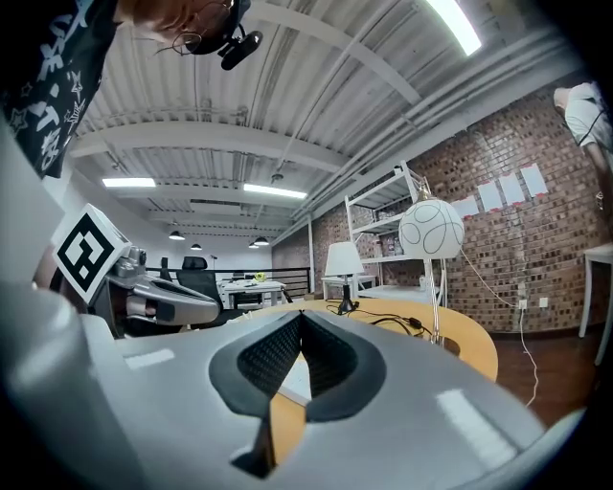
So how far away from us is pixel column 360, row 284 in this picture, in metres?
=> It's about 1.84 m away.
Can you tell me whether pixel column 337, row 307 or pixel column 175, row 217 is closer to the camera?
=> Pixel column 337, row 307 is closest.
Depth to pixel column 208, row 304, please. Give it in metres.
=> Around 0.15 m.
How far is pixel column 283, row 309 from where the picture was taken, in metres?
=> About 0.77 m.
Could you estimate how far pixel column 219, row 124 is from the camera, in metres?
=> About 1.42 m.
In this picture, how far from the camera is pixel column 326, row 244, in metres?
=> It's 3.49 m away.
